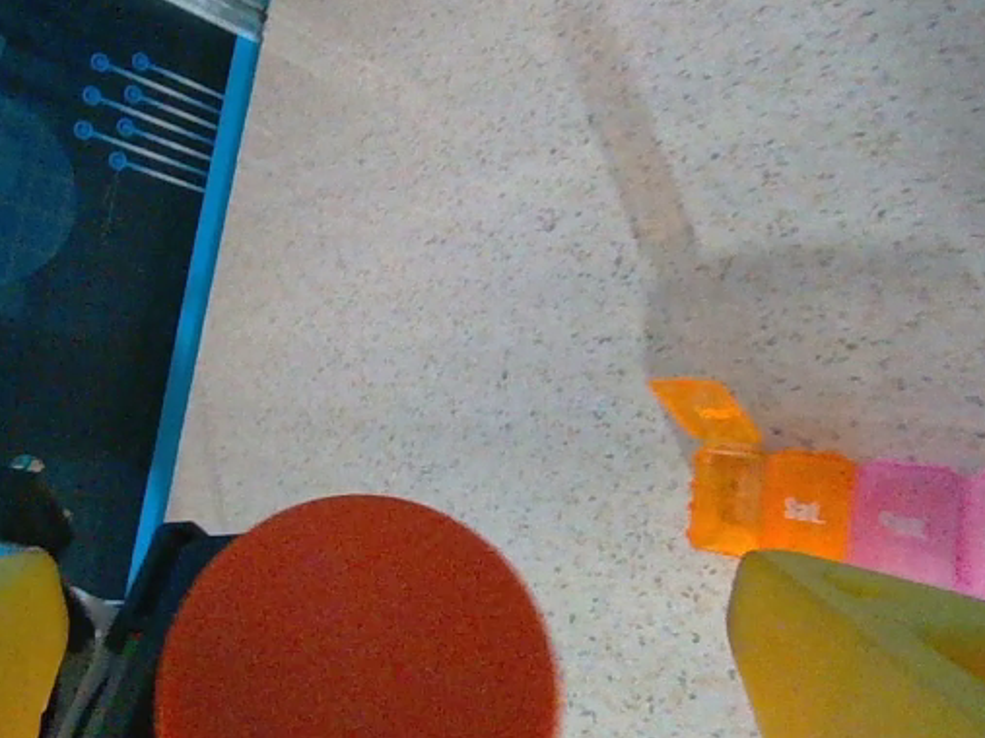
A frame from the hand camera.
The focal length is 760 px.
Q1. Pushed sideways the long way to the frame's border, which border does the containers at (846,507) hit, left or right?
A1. left

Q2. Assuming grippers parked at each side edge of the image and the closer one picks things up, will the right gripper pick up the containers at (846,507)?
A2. yes

